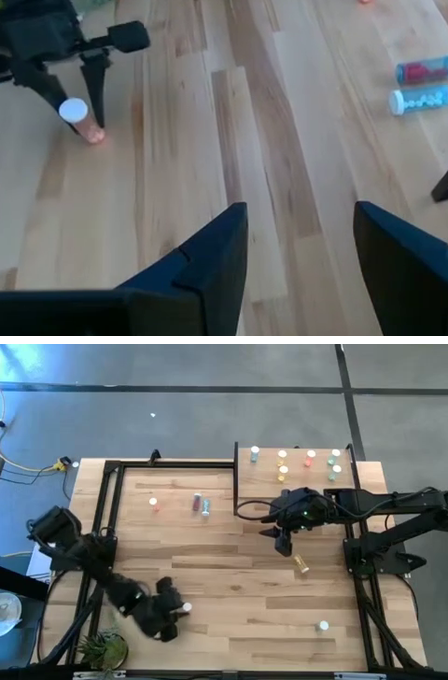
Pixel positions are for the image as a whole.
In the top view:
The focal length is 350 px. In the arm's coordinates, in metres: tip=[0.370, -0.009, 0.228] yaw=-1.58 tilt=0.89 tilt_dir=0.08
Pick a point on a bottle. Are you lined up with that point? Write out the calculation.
Bottle: at (81, 120)
Going straight down, the gripper lands at: (315, 310)
Offset right in the image ≈ -0.233 m
Offset up in the image ≈ 0.177 m
Image right, in the arm's axes = (cos(yaw), sin(yaw)) = (cos(-1.58), sin(-1.58)) = (-0.009, -1.000)
Image up, in the arm's axes = (-sin(yaw), cos(yaw)) = (1.000, -0.009)
Move = offset right * image right + offset up * image up = -0.233 * (-0.009, -1.000) + 0.177 * (1.000, -0.009) = (0.179, 0.231) m
Goal = tip + move = (0.370, -0.009) + (0.179, 0.231) = (0.549, 0.222) m
Distance to move = sqrt(0.179^2 + 0.231^2) = 0.292 m
Lined up (within 0.02 m)? 0.292 >= 0.02, so no
